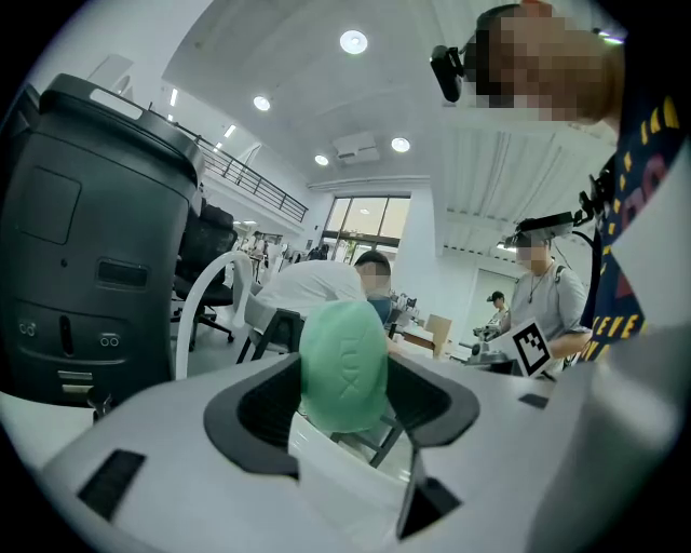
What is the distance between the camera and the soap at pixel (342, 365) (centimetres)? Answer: Roughly 9.9 cm.
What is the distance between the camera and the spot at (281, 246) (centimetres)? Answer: Roughly 602.8 cm.
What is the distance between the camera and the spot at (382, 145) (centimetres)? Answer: Roughly 389.6 cm.
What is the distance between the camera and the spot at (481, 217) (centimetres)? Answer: Roughly 221.5 cm.
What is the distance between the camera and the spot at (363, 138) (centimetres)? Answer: Roughly 378.1 cm.
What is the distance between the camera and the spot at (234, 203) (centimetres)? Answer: Roughly 410.0 cm.
